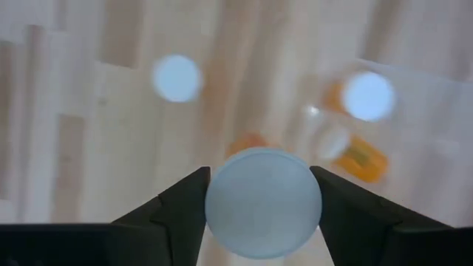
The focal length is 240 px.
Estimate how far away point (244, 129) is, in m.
0.304
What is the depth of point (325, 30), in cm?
28.1
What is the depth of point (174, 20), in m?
0.283
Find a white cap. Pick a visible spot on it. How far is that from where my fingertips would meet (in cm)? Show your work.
Where the fingertips would meet: pixel (260, 175), depth ~ 10.9 cm
White cap: pixel (368, 97), depth ~ 22.5 cm
Ahead = object depth - fingertip depth = 22.5 - 10.9 = 11.6 cm
Right of the fingertips ~ 11.3 cm
Down from the fingertips ~ -5.4 cm
Straight-line distance = sqrt(ahead**2 + right**2 + down**2) = sqrt(11.6**2 + 11.3**2 + (-5.4)**2) = 17.1 cm
